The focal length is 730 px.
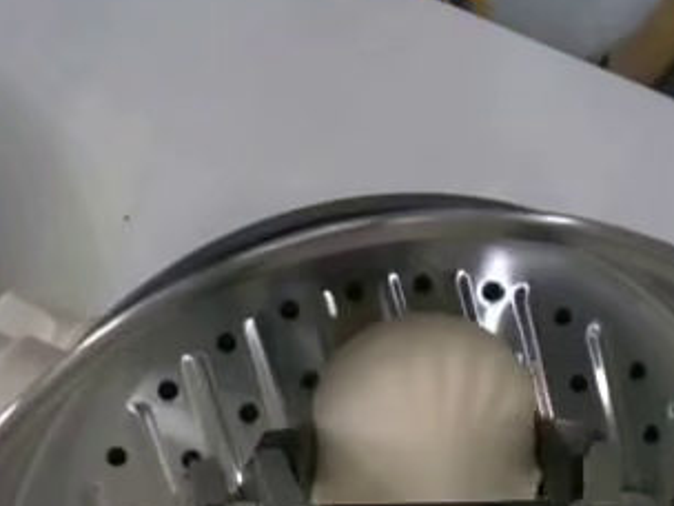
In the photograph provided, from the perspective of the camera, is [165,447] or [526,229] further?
[165,447]

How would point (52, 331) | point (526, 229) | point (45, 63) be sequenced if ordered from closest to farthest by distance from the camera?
point (526, 229)
point (52, 331)
point (45, 63)

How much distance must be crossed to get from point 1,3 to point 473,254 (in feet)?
0.889

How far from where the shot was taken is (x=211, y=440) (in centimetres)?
25.0

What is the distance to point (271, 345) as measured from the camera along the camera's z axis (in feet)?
0.815

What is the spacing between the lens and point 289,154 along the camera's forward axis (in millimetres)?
389

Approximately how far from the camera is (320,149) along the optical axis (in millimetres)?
390

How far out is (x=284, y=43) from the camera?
38.4 cm

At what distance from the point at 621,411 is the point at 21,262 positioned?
29.8cm

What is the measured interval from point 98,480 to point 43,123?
0.202 meters

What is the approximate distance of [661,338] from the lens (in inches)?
9.88

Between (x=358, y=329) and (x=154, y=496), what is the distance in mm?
89

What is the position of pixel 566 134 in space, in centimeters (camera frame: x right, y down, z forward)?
(12.8, -6.6, 39.7)

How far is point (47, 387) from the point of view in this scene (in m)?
0.170

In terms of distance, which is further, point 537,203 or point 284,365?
point 537,203

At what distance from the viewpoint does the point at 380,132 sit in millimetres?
392

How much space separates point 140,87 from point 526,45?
0.667ft

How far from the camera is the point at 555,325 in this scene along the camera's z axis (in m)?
0.254

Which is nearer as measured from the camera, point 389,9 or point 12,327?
point 12,327

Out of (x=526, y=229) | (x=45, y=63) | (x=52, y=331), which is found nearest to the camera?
(x=526, y=229)

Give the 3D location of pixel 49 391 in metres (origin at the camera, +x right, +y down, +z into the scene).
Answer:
(-0.064, 0.032, 0.171)

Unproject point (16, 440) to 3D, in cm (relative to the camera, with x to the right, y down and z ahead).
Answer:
(-7.5, 4.4, 17.8)

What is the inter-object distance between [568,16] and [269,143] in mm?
643
